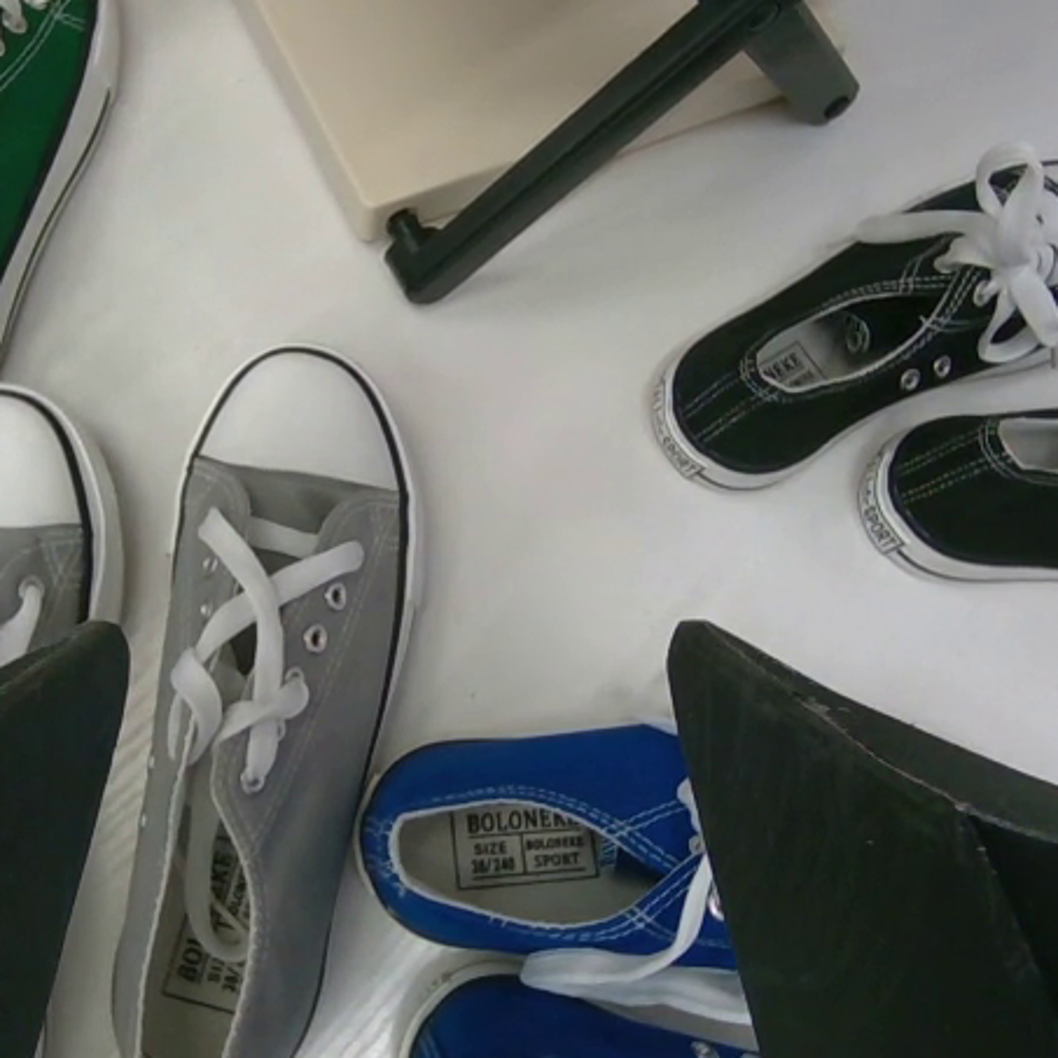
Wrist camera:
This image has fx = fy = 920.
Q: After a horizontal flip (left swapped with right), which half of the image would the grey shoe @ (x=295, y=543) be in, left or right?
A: right
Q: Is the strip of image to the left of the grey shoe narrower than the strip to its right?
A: yes
